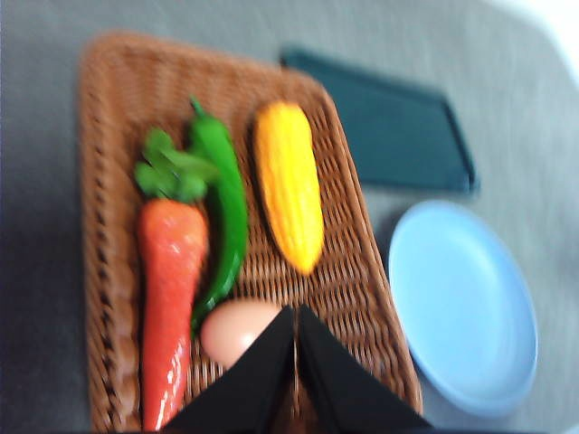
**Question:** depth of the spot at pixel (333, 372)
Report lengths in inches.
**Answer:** Depth: 3.4 inches.

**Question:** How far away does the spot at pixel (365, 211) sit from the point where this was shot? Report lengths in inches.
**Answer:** It's about 12.8 inches away.

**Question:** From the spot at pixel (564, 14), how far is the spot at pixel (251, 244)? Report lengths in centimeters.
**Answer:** It comes to 102.8 centimeters.

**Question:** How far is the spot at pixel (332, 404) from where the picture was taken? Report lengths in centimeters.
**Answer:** I'd estimate 7.4 centimeters.

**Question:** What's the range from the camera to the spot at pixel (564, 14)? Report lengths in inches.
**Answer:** Estimated at 37.4 inches.

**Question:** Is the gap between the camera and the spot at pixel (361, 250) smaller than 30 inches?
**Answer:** yes

